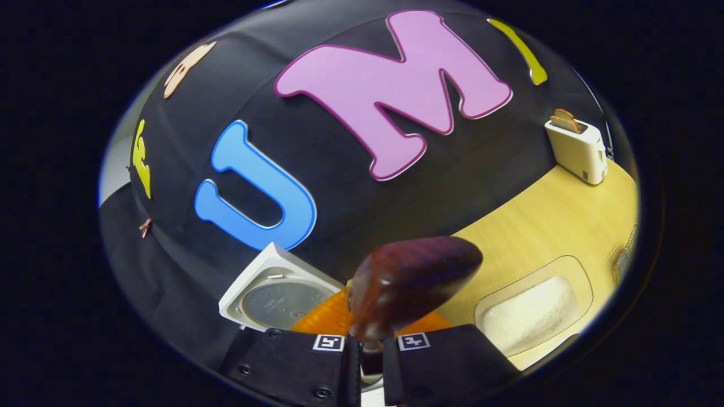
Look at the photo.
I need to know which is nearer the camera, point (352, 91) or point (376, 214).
I'd say point (352, 91).
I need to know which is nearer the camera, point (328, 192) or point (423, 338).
I'd say point (423, 338).
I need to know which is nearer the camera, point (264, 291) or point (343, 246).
I'd say point (264, 291).
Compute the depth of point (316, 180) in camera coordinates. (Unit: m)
The depth is 0.322 meters.
